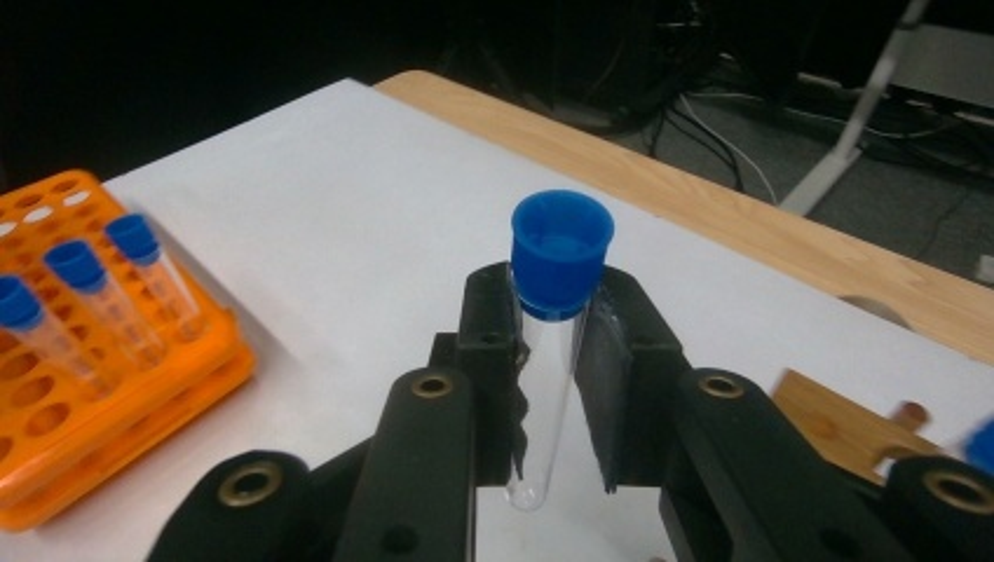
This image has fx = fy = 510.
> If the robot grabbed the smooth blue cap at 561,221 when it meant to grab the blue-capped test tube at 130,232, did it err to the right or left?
Right.
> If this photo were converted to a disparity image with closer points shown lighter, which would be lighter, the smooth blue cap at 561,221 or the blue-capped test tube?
The smooth blue cap.
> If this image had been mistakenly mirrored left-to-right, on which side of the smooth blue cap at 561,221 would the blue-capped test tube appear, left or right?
Right.
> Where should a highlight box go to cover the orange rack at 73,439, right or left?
Left.
